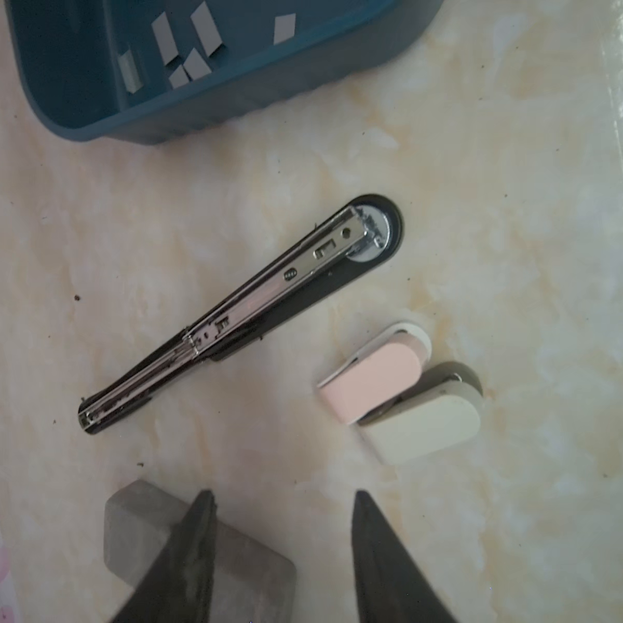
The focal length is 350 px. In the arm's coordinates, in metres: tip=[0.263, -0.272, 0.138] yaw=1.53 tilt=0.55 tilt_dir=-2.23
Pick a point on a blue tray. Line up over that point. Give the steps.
Blue tray: pixel (71, 37)
Spot straight below the gripper: (360, 389)
Gap right in the image ≈ -0.193 m
Gap up in the image ≈ 0.193 m
Image right, in the arm's axes = (cos(yaw), sin(yaw)) = (cos(1.53), sin(1.53)) = (0.041, 0.999)
Image up, in the arm's axes = (-sin(yaw), cos(yaw)) = (-0.999, 0.041)
Move = gap right × image right + gap up × image up = -0.193 × (0.041, 0.999) + 0.193 × (-0.999, 0.041) = (-0.201, -0.185) m
New position = tip + move = (0.263, -0.272) + (-0.201, -0.185) = (0.062, -0.457) m
Distance to move = √((-0.201)² + (-0.185)²) = 0.273 m
Lined up already (within 0.02 m)? 0.273 ≥ 0.02, so no
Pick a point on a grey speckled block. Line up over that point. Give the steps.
Grey speckled block: pixel (254, 574)
Spot straight below the gripper: (360, 389)
Gap right in the image ≈ -0.069 m
Gap up in the image ≈ -0.139 m
Image right, in the arm's axes = (cos(yaw), sin(yaw)) = (cos(1.53), sin(1.53)) = (0.041, 0.999)
Image up, in the arm's axes = (-sin(yaw), cos(yaw)) = (-0.999, 0.041)
Move = gap right × image right + gap up × image up = -0.069 × (0.041, 0.999) + (-0.139) × (-0.999, 0.041) = (0.136, -0.075) m
New position = tip + move = (0.263, -0.272) + (0.136, -0.075) = (0.399, -0.347) m
Distance to move = √(0.136² + (-0.075)²) = 0.155 m
Lined up already (within 0.02 m)? 0.155 ≥ 0.02, so no
